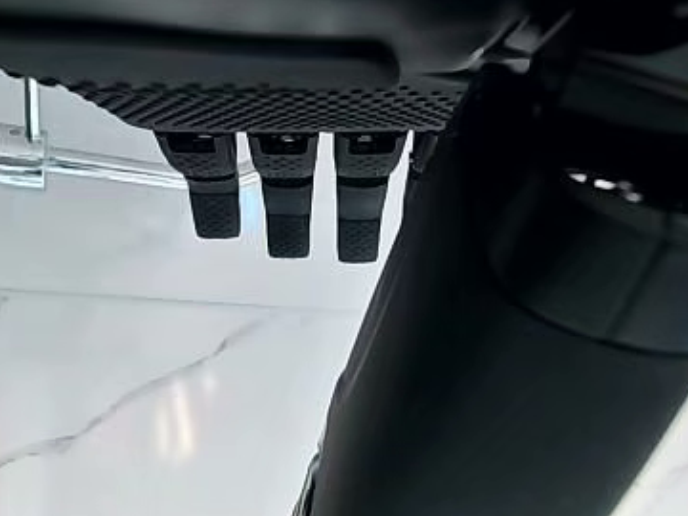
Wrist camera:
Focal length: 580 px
[request] What's the range from the camera to point column 186, row 67? Reply in plain English.
[reply] Approximately 6.7 cm.
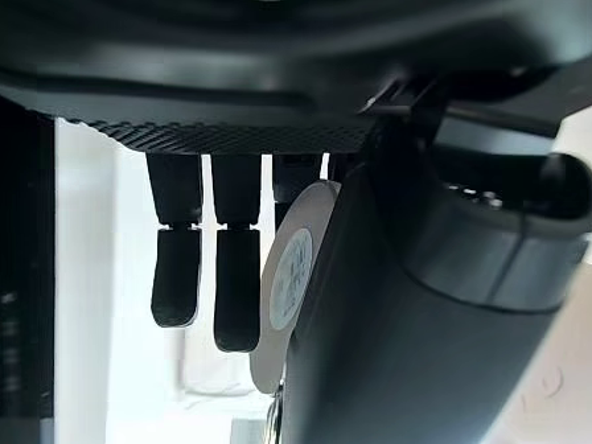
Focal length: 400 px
[request] What's the range from the camera to point column 333, row 231? Reply in plain English.
[reply] Approximately 7.2 cm.
